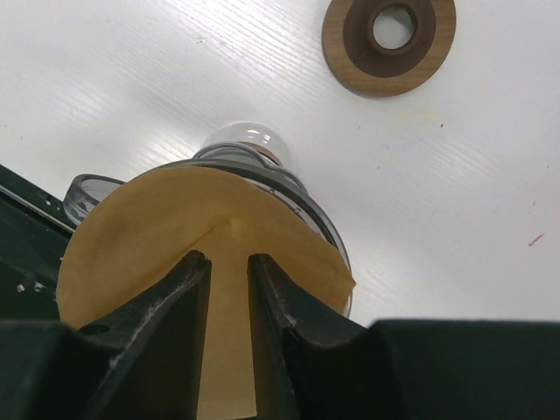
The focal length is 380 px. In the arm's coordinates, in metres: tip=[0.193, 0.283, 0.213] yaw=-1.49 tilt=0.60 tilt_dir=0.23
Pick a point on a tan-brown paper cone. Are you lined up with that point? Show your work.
Tan-brown paper cone: at (186, 209)
Going straight down, the gripper lands at: (227, 254)
Gap right in the image ≈ -0.013 m
Gap up in the image ≈ 0.021 m
Image right, in the arm's axes = (cos(yaw), sin(yaw)) = (cos(-1.49), sin(-1.49)) = (0.081, -0.997)
Image up, in the arm's axes = (-sin(yaw), cos(yaw)) = (0.997, 0.081)
Move = gap right * image right + gap up * image up = -0.013 * (0.081, -0.997) + 0.021 * (0.997, 0.081) = (0.020, 0.015) m
Target = tip + move = (0.193, 0.283) + (0.020, 0.015) = (0.213, 0.298) m
Distance to move = sqrt(0.020^2 + 0.015^2) = 0.025 m
Lined up (within 0.02 m)? 0.025 >= 0.02, so no
